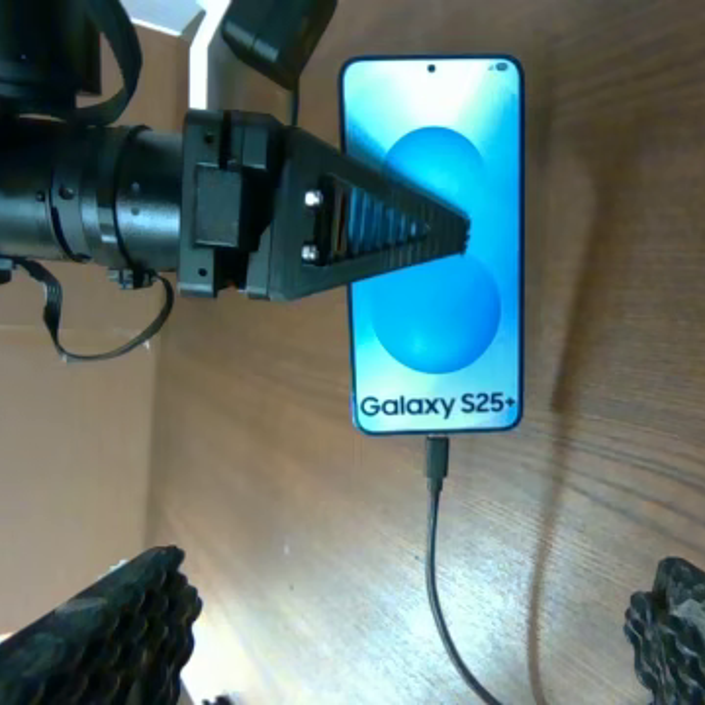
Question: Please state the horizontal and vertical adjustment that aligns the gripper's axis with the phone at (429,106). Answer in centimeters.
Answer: right 0.2cm and up 5.4cm

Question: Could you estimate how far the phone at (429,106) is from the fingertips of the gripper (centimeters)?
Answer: 21.2cm

